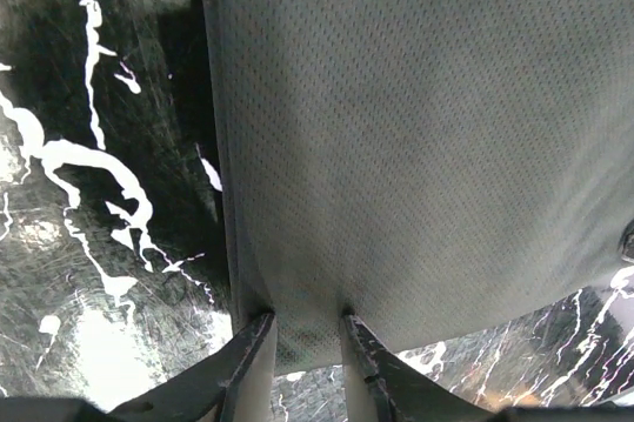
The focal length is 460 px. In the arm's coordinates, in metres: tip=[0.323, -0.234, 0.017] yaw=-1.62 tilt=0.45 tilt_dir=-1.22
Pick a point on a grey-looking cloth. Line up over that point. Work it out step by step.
Grey-looking cloth: at (445, 152)
Going straight down, the gripper lands at: (300, 321)
Error right in the picture ≈ 0.042 m
Error up in the picture ≈ 0.054 m
Picture right, in the arm's axes = (cos(yaw), sin(yaw)) = (cos(-1.62), sin(-1.62)) = (-0.049, -0.999)
Picture up, in the arm's axes = (-sin(yaw), cos(yaw)) = (0.999, -0.049)
Move = error right × picture right + error up × picture up = 0.042 × (-0.049, -0.999) + 0.054 × (0.999, -0.049) = (0.052, -0.045) m
Goal = tip + move = (0.323, -0.234) + (0.052, -0.045) = (0.375, -0.279) m
Distance to move = √(0.052² + (-0.045)²) = 0.069 m
Lined up already (within 0.02 m)? 0.069 ≥ 0.02, so no
